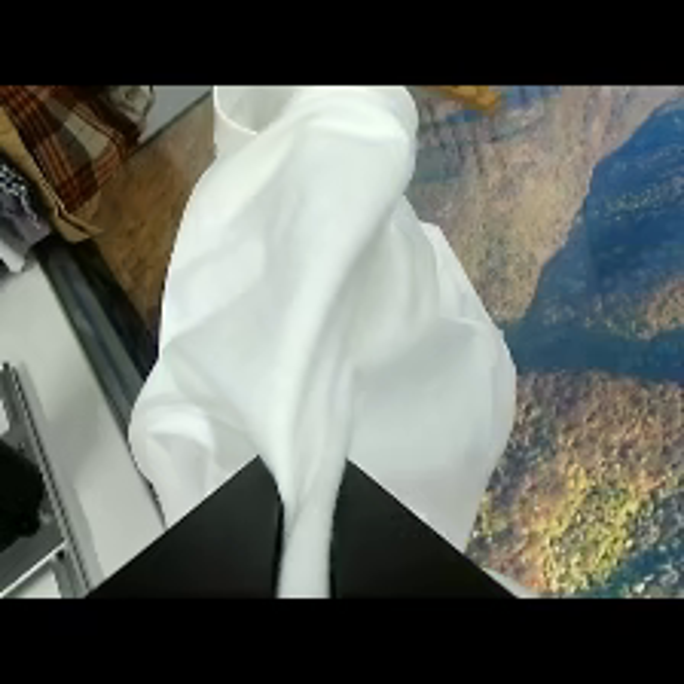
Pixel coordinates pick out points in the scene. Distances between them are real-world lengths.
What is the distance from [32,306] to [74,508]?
14.42 inches

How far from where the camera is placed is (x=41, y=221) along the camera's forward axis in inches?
38.53

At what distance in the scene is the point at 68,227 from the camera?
977mm

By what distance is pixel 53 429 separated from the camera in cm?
74.5

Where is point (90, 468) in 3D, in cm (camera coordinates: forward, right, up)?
(68.3, -20.2, -8.7)

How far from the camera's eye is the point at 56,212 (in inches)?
38.22

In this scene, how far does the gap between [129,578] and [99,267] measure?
822 mm

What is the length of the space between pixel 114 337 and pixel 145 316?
0.139ft

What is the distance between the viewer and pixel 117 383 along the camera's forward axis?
2.442ft

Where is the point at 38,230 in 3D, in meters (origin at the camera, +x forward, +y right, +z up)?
(0.980, -0.362, 0.208)

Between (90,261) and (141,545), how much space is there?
1.541 ft

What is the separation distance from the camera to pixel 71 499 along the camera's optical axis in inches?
26.36

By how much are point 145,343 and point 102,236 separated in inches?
10.49

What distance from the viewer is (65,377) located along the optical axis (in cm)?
79.1

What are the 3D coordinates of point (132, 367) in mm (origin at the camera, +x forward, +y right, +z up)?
(748, -176, 12)

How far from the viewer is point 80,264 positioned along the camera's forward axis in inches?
36.88

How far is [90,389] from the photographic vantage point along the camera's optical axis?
0.758 metres

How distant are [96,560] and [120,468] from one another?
0.091 metres
